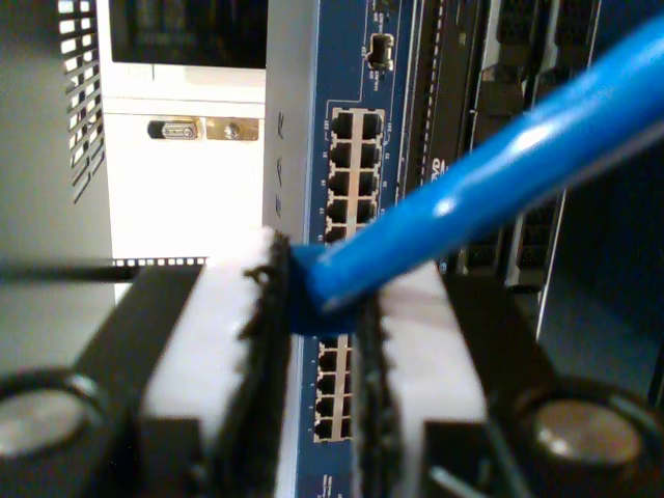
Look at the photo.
Question: How far does the spot at 234,83 lie from the point of view of this shot? In cm, please.
Answer: 278.9 centimeters

Question: Identify the one closer to the camera: the spot at 410,323 or the spot at 338,78.
Answer: The spot at 410,323

Question: the spot at 451,314 or the spot at 11,81 nearer to camera
Answer: The spot at 451,314

Question: Where along the depth axis is the switch seen at 352,166, counting from the camera? In cm, please.
Answer: 30.7 centimeters

Question: Kindly provide the distance between the switch seen at 352,166 and the spot at 11,81. In cm, please.
Answer: 19.3 centimeters

Question: Which one is closer up, the spot at 228,136 or the spot at 463,80?
Answer: The spot at 463,80

